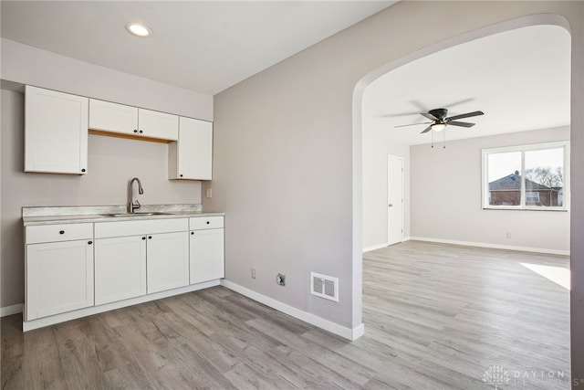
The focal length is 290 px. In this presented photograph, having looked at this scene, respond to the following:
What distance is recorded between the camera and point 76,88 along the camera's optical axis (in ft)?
9.09

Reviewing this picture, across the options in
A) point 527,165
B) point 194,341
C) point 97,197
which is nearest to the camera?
point 194,341

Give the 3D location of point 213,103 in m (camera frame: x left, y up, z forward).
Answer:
(1.03, 1.20, 3.77)

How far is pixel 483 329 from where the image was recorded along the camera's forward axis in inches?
93.6

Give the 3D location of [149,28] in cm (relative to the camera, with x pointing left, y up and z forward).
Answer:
(114, 133, 228)

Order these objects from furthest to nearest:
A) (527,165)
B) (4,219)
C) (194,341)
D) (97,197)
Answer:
(527,165) → (97,197) → (4,219) → (194,341)

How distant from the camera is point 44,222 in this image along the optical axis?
2352 mm

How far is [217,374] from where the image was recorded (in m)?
1.77

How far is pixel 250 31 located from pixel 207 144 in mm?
1712

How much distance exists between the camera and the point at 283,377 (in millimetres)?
1739

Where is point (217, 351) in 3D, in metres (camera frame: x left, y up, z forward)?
(0.53, -1.11, 2.04)

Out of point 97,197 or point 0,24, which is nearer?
point 0,24

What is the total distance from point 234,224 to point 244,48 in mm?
1861

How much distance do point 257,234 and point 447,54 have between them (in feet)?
8.35

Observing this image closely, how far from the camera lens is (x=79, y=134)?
2.75m

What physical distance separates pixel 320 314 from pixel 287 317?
361 mm

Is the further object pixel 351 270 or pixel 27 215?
pixel 27 215

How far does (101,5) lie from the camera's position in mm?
2006

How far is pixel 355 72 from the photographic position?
221cm

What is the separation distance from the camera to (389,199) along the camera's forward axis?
21.5ft

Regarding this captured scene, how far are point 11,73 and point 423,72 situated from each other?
3876 mm

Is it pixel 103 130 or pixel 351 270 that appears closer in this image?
pixel 351 270

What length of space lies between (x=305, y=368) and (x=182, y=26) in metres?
2.65
